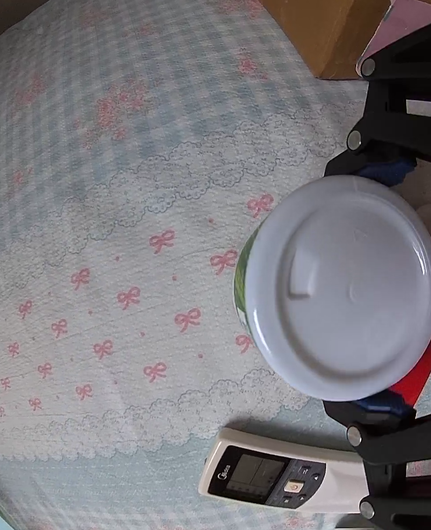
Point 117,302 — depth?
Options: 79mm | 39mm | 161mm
161mm
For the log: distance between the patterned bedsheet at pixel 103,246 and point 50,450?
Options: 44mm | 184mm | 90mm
184mm
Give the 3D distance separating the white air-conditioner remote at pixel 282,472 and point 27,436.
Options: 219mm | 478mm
219mm
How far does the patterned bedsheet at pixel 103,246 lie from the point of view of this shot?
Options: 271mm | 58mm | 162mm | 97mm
162mm
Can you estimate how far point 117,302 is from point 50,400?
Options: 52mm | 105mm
105mm
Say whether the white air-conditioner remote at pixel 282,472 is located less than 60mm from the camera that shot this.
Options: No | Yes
No
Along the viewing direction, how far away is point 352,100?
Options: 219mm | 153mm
153mm
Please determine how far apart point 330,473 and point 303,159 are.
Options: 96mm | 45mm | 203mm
203mm
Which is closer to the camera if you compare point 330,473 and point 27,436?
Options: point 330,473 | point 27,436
point 330,473
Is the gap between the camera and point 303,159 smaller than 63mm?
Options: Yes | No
No
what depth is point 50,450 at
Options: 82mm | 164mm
164mm
